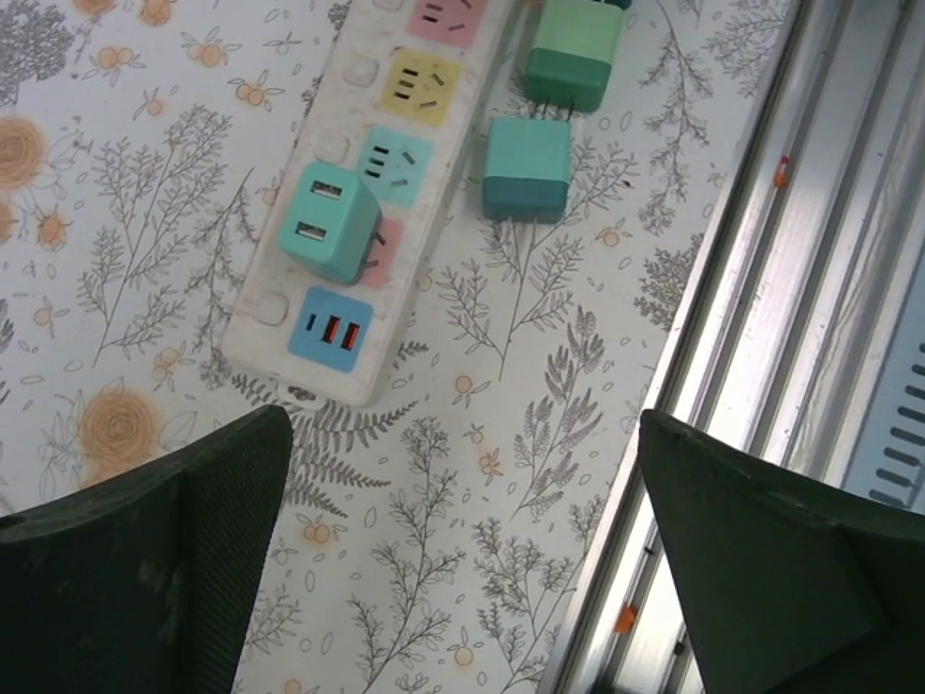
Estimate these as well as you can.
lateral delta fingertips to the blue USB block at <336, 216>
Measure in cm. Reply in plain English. The left-right offset of the blue USB block at <336, 216> with respect to the end effector is 5.1 cm to the left.
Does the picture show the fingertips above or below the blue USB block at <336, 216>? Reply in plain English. The fingertips appear below the blue USB block at <336, 216> in the picture.
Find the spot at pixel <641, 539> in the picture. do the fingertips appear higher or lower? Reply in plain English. In the picture, the fingertips appear higher than the spot at pixel <641, 539>.
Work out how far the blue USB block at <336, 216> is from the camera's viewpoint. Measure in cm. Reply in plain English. The estimated depth of the blue USB block at <336, 216> from the camera is 22.6 cm.
